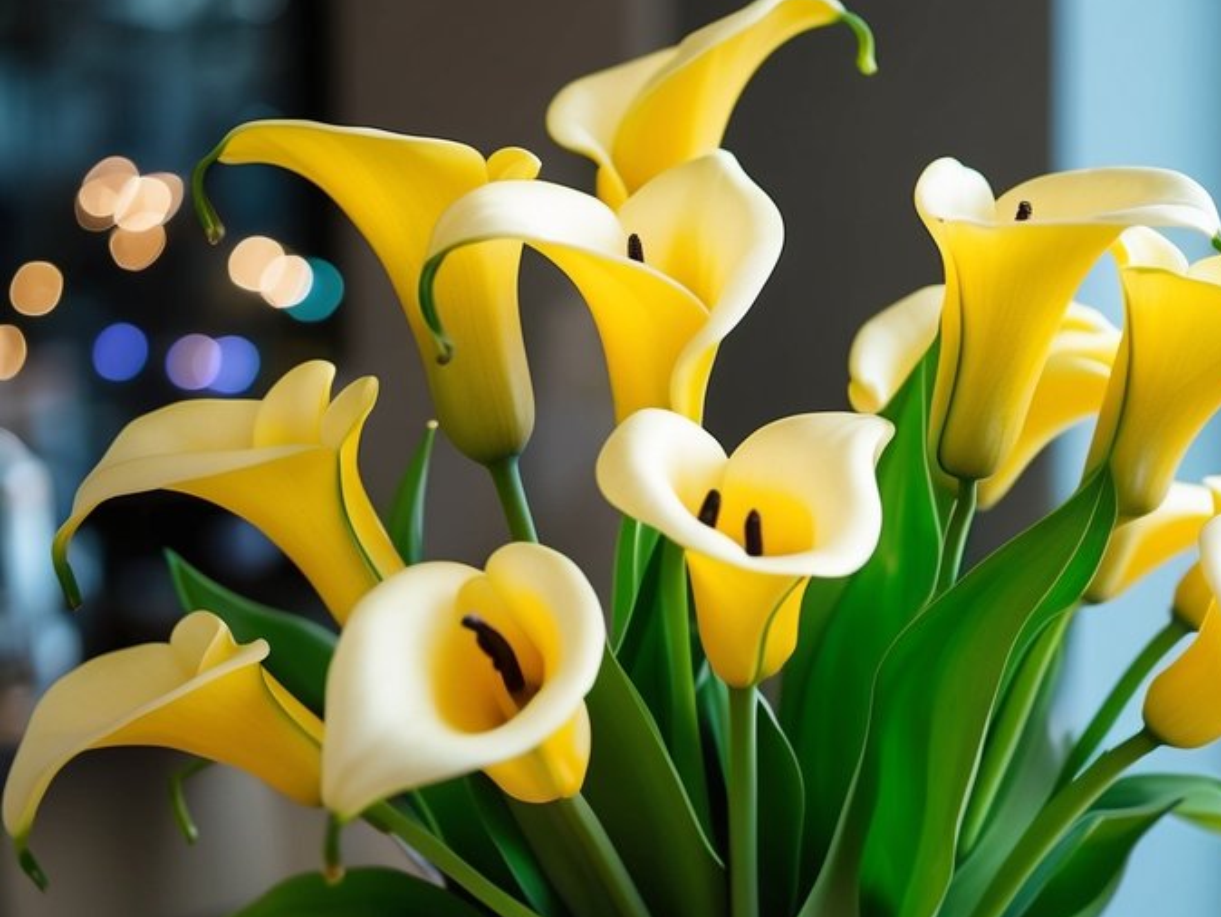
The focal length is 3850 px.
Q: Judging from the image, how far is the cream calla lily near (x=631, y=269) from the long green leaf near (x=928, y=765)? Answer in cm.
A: 17.9 cm
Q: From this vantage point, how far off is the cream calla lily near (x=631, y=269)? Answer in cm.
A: 110.1 cm
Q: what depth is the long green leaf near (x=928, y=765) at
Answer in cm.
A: 116.6 cm
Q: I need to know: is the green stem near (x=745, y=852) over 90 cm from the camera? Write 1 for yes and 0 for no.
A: 1
